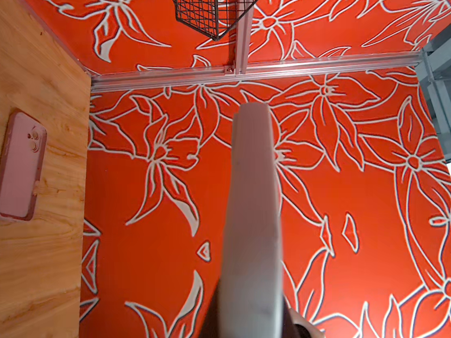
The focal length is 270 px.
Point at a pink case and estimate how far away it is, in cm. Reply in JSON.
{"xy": [14, 198], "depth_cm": 40.0}
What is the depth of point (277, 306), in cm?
6.0
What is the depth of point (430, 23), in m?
0.704
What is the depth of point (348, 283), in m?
0.659
